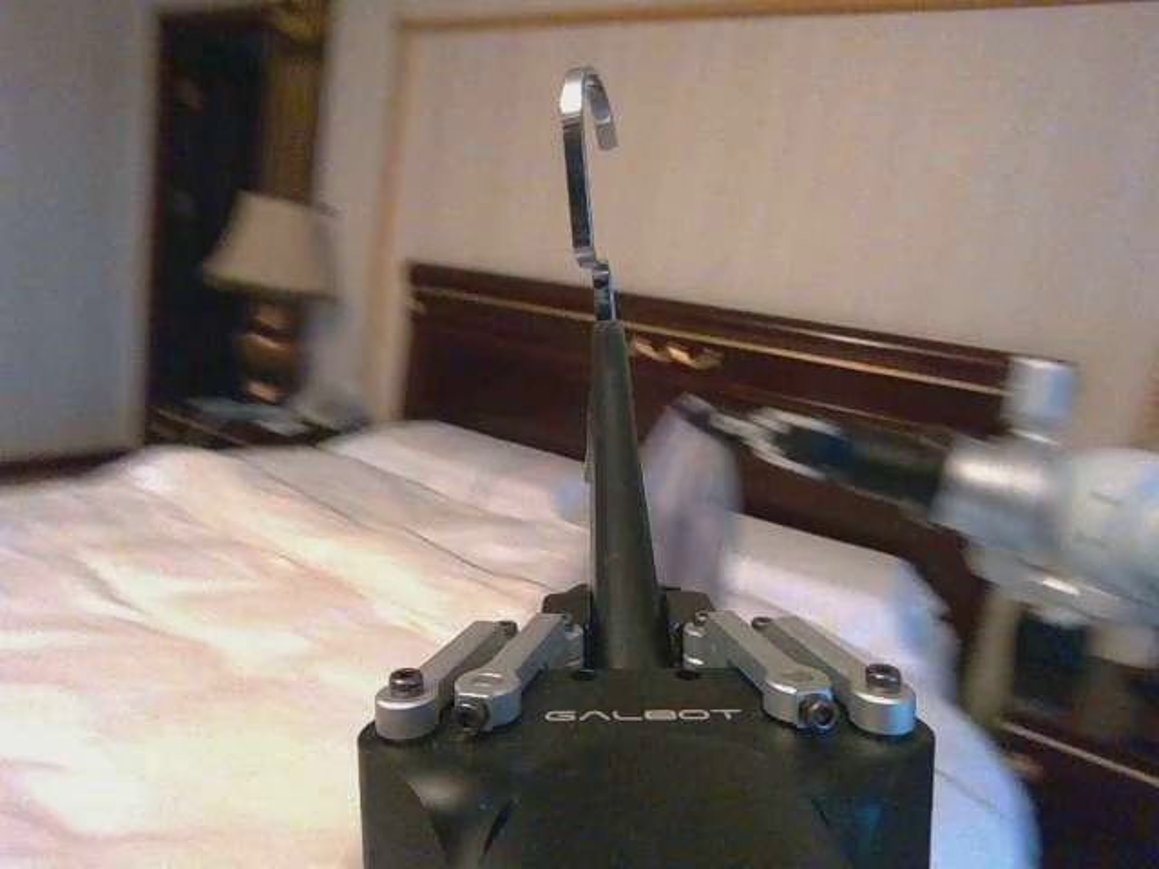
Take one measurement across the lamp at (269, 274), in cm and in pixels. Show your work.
Real size ~ 58.8 cm
Edge pixels: (238, 354), (298, 202)
Apparent size = sqrt((298 - 238)**2 + (354 - 202)**2) = 163 px
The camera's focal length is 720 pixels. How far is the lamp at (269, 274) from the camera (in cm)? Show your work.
Distance from the camera = focal length * real size / apparent size = 720 * 58.8 / 163 = 259.7 cm
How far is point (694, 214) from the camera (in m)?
2.008
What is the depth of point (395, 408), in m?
2.564
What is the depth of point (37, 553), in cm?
119.0
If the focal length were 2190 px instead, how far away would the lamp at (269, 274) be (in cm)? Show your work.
Distance from the camera = focal length * real size / apparent size = 2190 * 58.8 / 163 = 790.0 cm
